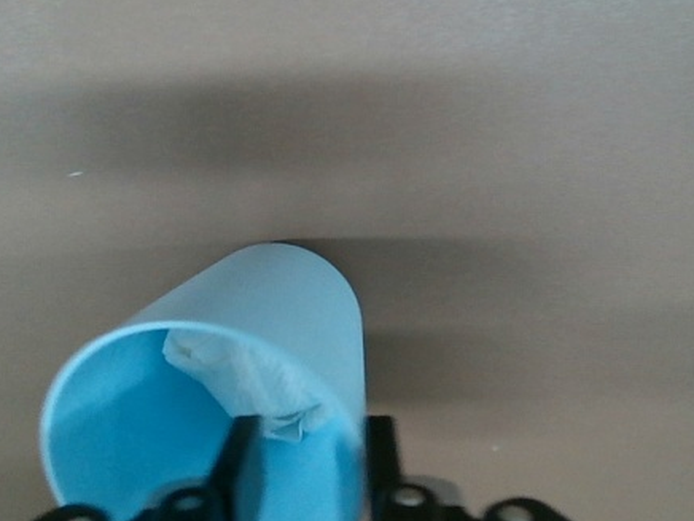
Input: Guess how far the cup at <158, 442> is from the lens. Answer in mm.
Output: 184 millimetres
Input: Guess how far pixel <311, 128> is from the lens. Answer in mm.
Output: 197 millimetres
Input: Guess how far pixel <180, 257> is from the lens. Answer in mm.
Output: 219 millimetres
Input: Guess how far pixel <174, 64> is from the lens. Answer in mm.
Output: 195 millimetres
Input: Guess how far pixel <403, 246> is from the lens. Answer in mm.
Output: 208 millimetres
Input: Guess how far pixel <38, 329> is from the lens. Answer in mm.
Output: 236 millimetres
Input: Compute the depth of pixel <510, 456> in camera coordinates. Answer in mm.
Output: 232 millimetres
